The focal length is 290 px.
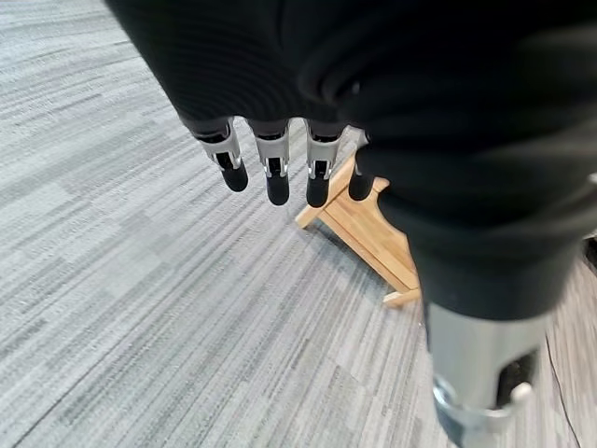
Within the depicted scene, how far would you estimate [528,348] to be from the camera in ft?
0.220

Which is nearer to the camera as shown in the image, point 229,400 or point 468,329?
point 468,329

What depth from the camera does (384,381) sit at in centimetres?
75.2

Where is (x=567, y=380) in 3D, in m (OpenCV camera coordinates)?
(1.150, 0.611, 1.283)

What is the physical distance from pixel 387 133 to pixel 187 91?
47mm

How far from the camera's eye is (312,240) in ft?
2.725

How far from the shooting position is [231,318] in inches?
24.32

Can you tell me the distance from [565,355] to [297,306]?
1471 mm

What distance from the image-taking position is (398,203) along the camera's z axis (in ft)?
0.212

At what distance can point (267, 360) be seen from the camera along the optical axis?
0.620 m

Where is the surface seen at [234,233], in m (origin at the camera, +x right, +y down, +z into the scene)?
(-0.175, -0.019, 0.706)

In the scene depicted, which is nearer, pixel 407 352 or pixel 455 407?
pixel 455 407

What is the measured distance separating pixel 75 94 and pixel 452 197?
0.863 meters

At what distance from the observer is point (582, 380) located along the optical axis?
1.364 m

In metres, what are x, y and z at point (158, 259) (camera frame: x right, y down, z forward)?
(-0.298, 0.037, 0.585)

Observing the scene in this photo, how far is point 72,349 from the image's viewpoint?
46.6cm

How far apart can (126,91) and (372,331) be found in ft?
2.913

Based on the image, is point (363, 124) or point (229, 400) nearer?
point (363, 124)

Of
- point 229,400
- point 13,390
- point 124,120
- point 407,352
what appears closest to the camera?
point 13,390

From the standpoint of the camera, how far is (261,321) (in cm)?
64.9

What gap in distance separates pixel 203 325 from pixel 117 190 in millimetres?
329

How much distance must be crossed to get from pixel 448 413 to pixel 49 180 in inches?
27.99

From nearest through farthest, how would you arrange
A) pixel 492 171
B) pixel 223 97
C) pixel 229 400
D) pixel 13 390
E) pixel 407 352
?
pixel 492 171 → pixel 223 97 → pixel 13 390 → pixel 229 400 → pixel 407 352
